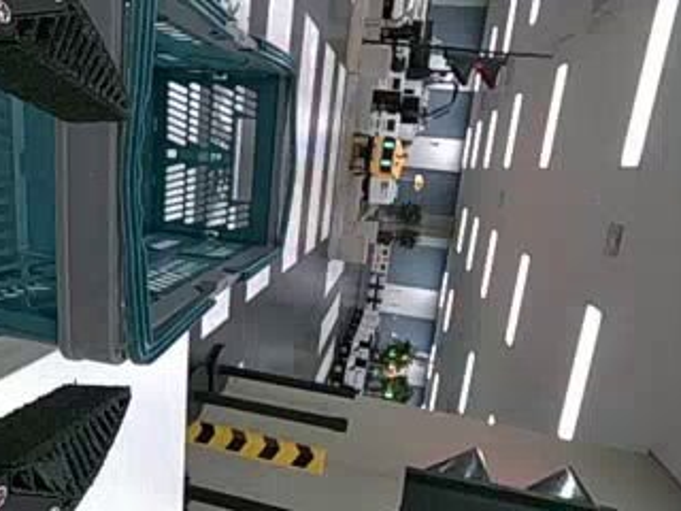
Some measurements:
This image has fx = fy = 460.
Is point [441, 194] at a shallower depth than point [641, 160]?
no
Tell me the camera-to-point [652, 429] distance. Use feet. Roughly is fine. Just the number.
10
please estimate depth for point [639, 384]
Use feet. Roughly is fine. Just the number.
10
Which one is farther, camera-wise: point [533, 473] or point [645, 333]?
point [645, 333]
